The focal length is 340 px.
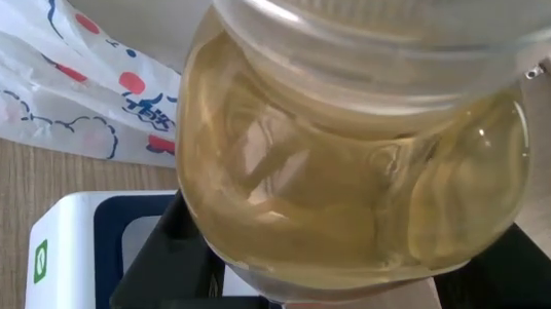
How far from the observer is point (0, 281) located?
165 mm

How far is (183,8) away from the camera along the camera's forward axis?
0.314 meters

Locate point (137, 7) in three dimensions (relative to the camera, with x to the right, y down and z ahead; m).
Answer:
(-0.121, -0.129, 0.295)

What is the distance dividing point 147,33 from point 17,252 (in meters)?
0.201

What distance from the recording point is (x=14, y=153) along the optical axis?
0.198 m

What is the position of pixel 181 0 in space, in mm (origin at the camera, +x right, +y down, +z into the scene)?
(-87, -143, 310)

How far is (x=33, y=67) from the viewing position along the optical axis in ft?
0.594

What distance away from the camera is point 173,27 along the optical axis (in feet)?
1.032

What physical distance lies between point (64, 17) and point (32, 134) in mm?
74

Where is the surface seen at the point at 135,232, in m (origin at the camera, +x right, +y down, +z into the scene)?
(-0.060, 0.034, 0.146)

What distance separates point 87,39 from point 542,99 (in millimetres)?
366

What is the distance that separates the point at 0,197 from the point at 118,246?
3.94 inches

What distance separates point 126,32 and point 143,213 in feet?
0.653

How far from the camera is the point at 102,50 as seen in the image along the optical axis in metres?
0.177

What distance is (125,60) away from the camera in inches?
7.26

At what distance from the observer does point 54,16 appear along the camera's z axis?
0.166 metres

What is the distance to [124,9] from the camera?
289mm
